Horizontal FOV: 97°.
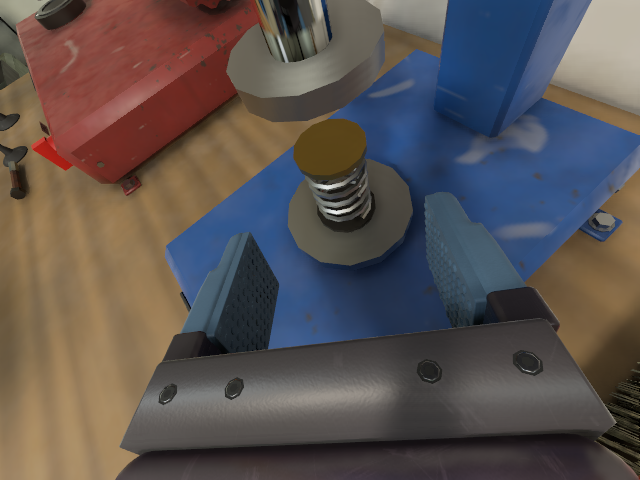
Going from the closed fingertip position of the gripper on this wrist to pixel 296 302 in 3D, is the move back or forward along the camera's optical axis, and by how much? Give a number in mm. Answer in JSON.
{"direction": "forward", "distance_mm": 66}

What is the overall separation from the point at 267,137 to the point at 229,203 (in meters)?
0.17

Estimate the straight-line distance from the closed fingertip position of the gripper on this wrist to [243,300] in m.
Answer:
0.05

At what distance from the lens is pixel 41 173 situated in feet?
1.57

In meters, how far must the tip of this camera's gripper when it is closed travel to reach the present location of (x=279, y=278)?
0.09

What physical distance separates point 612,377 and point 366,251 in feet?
0.63

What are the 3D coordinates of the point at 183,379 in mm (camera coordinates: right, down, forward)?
(-34, 35, 70)

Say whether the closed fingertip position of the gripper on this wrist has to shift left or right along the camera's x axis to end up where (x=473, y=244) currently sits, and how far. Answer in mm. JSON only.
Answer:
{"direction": "right", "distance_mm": 36}

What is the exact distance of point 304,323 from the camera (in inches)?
7.43

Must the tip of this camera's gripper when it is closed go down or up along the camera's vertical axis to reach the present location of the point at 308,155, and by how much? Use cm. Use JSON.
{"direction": "up", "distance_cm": 4.7}

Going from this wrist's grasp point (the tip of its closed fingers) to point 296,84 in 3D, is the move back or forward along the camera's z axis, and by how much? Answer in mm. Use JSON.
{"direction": "back", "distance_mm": 39}

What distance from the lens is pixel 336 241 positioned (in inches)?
7.48

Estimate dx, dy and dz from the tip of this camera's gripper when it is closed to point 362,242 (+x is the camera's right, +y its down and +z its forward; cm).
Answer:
(1.8, -0.1, 5.4)

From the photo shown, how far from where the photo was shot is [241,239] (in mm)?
123

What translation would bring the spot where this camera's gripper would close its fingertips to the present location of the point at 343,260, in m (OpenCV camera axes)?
(0.005, 0.011, 0.052)

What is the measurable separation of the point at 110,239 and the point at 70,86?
22.8cm

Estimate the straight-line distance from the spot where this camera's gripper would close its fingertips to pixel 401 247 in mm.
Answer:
80

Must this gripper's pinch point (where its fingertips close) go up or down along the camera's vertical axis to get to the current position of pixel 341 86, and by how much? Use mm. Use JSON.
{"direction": "up", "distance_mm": 52}

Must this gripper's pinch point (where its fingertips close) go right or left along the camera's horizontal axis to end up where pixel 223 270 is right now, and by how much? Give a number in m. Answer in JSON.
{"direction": "left", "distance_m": 0.047}

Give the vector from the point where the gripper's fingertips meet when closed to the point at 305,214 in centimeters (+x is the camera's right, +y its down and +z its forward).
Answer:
(-2.1, -2.1, 7.5)
